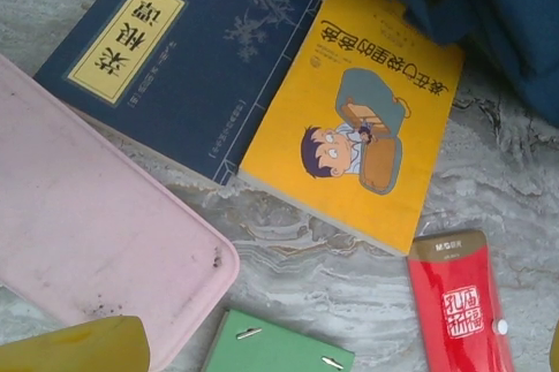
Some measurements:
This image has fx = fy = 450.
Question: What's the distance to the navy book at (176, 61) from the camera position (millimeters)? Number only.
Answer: 311

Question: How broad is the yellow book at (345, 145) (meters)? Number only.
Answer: 0.141

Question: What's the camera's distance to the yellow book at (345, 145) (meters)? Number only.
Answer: 0.346

